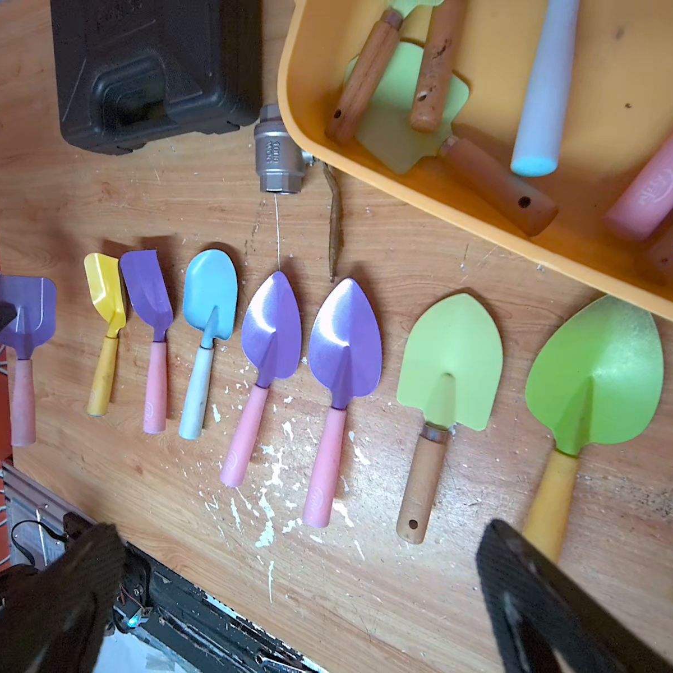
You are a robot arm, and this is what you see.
**Question:** In this gripper-camera view, which is farther from the fingertips: the purple shovel seen at column 347, row 342 or the light blue shovel seen at column 208, row 276?
(A) the purple shovel
(B) the light blue shovel
**Answer:** (B) the light blue shovel

**Question:** Can you tell if the blade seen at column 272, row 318 is to the right of your hand?
(A) Yes
(B) No
**Answer:** (B) No

